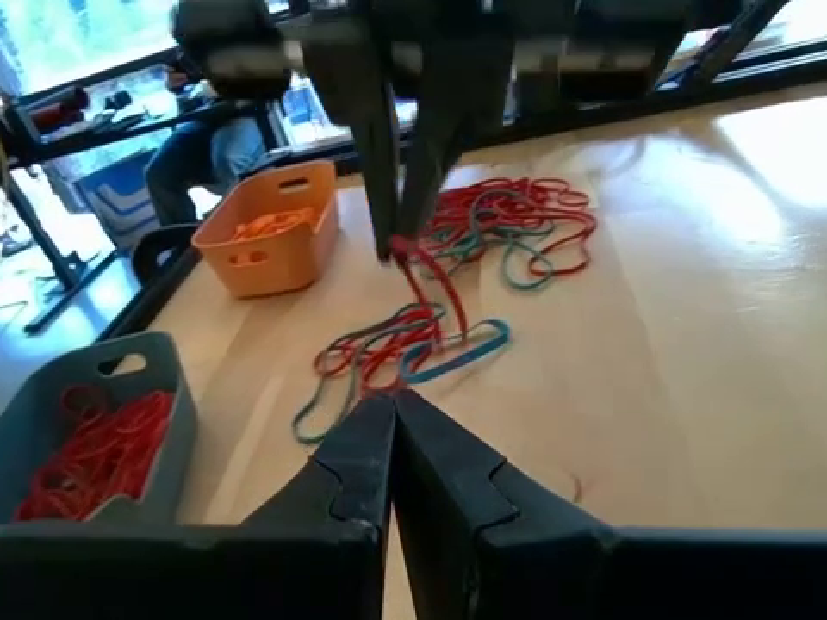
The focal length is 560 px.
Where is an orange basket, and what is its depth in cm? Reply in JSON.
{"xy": [266, 238], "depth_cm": 43.8}
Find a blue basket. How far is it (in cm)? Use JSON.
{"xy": [30, 433], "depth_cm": 33.3}
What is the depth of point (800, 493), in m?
0.22
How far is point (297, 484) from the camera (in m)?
0.07
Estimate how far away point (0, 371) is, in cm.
230.5
